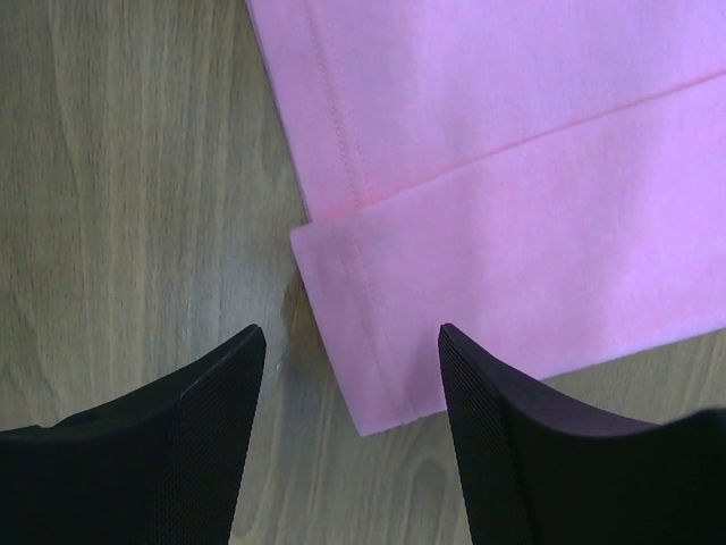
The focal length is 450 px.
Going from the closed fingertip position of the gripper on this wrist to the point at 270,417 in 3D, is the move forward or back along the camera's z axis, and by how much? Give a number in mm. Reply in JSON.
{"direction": "forward", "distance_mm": 32}

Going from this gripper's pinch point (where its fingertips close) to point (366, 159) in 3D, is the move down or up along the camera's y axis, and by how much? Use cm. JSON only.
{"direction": "up", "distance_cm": 6.0}

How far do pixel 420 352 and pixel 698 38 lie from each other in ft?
0.459

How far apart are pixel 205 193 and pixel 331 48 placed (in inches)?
2.65

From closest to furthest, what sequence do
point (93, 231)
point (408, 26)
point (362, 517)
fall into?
point (408, 26) → point (93, 231) → point (362, 517)

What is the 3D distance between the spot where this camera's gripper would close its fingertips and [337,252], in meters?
0.030

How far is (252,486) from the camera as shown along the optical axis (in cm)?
18.8

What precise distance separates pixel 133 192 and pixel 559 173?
153mm

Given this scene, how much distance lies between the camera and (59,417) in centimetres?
18.6

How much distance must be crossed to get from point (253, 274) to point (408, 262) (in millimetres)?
58

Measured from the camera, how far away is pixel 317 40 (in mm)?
150

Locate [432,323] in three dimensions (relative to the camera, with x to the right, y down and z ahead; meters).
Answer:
(0.025, 0.018, 0.169)

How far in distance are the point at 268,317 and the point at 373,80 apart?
0.094m

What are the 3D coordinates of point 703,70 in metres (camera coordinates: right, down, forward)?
(0.112, -0.067, 0.146)

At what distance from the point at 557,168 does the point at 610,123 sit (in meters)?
0.022

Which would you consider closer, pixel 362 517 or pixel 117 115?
pixel 117 115

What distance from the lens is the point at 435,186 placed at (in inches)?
6.22

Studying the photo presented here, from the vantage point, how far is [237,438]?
0.391ft

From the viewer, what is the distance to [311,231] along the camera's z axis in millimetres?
160

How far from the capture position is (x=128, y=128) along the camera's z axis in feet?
0.523

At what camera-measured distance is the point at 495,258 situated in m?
0.162

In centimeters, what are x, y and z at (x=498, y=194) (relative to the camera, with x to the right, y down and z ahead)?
(4.7, -2.8, 15.7)

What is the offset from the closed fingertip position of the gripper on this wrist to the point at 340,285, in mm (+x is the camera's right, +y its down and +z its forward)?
(-3, -16, 11)

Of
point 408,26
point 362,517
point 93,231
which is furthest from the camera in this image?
point 362,517

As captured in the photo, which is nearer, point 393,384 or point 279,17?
point 279,17

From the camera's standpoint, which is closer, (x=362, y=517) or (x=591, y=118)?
(x=591, y=118)

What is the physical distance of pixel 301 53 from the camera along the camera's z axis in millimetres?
151
